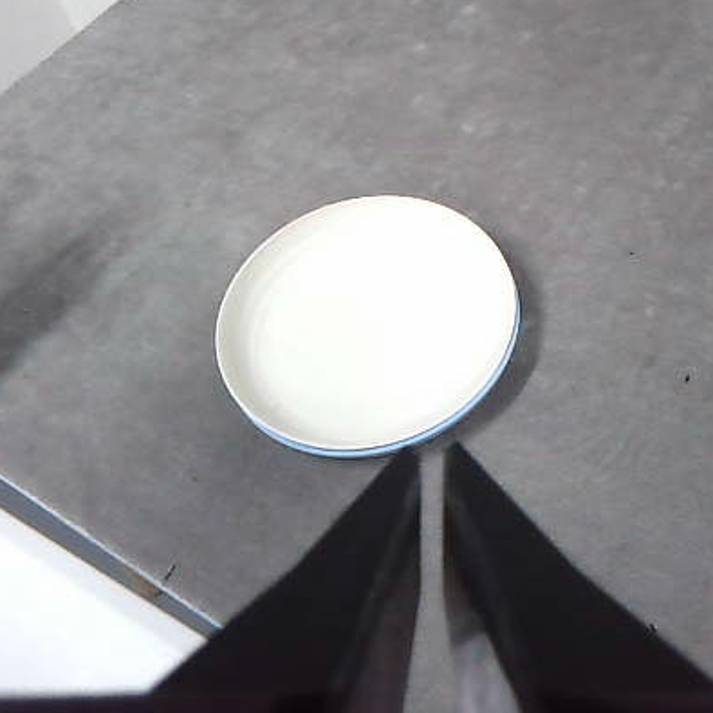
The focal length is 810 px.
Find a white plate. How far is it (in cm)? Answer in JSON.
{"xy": [367, 324], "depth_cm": 55.1}
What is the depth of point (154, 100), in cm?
79.7
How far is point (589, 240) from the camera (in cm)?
57.8
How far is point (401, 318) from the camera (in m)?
0.549
